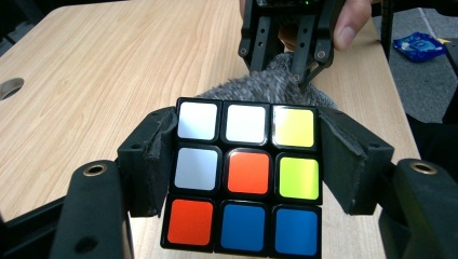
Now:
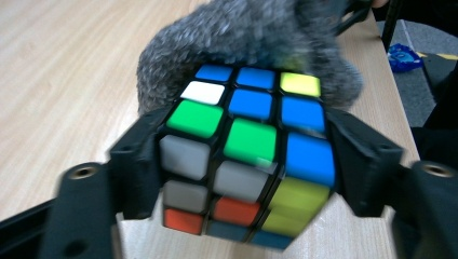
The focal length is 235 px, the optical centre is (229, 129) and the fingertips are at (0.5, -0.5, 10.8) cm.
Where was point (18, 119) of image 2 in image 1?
[61, 147]
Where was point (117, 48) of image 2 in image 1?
[135, 76]
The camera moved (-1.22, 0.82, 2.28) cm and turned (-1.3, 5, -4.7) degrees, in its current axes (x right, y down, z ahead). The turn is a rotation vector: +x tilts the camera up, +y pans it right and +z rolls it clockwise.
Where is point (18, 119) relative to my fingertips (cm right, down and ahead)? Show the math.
Match in image 1: (61, 147)
Lens distortion: small
Without the rotation = (61, 147) rotated by (1.3, -5, 4.7) degrees = (27, 127)
Shift in x = 27 − 18 = 9 px, too small to triangulate
Depth by eye ≈ 22.1 cm
Right of the camera ≈ -20.0 cm
Down from the camera ≈ -1.0 cm
From the fingertips = (right, down, depth) − fingertips = (-20.0, -1.0, 22.1) − (0.5, -0.5, 10.8) = (-20.5, -0.5, 11.3) cm
Between the fingers? no
